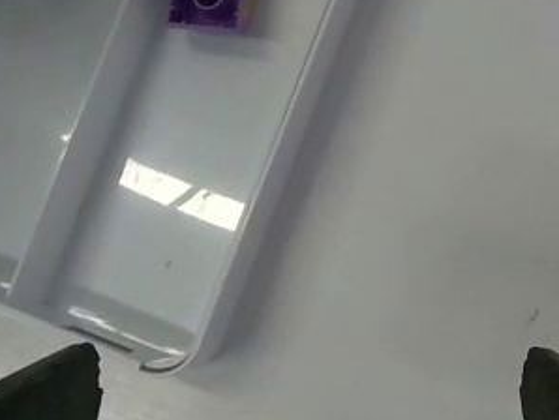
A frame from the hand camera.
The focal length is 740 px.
Prompt: Guess how far the spot at pixel (122, 269) is from the lens.
Response: 330 mm

Prompt: Straight-line distance, the spot at pixel (2, 366) to the spot at pixel (376, 177)?
Response: 188 mm

Prompt: The spot at pixel (111, 276) is how far from the camera?
Response: 330 mm

Prompt: Please tell me the depth of the spot at pixel (47, 402) as seen from the camera.
Response: 125 mm

Prompt: Depth reading at the spot at pixel (376, 177)?
Response: 324 mm

Prompt: Straight-line distance, the spot at pixel (122, 269) to the spot at pixel (556, 134)?
Response: 198 mm

